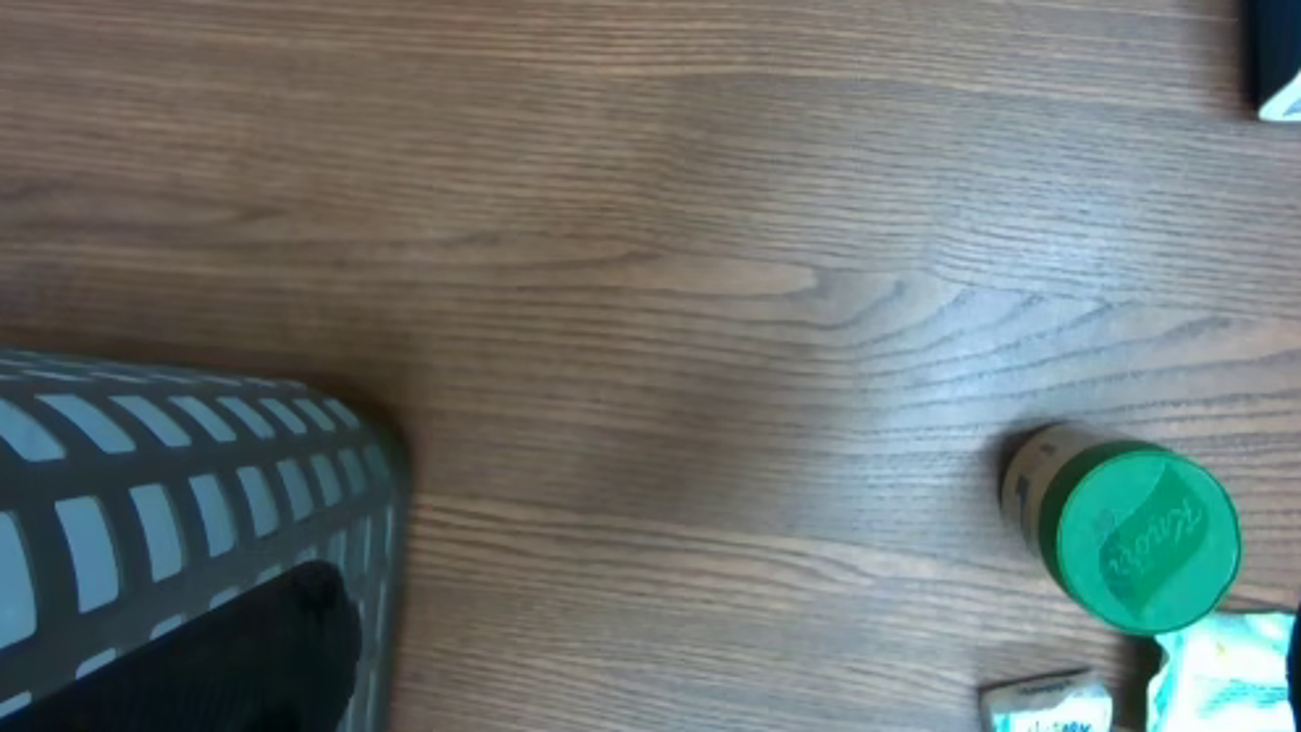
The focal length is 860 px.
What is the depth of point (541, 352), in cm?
39.1
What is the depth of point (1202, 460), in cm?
38.0
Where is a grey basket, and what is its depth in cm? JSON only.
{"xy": [142, 484], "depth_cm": 20.1}
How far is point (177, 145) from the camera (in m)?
0.401
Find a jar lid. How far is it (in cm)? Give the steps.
Pixel: (1144, 533)
Edges: (1077, 483), (1219, 599)
Size in the image = √((1219 − 1077)² + (599 − 483)²) = 183 px
True size ≈ 6.4 cm
Depth = focal length × true size / size in the image = 860 × 6.4 / 183 = 30.1 cm
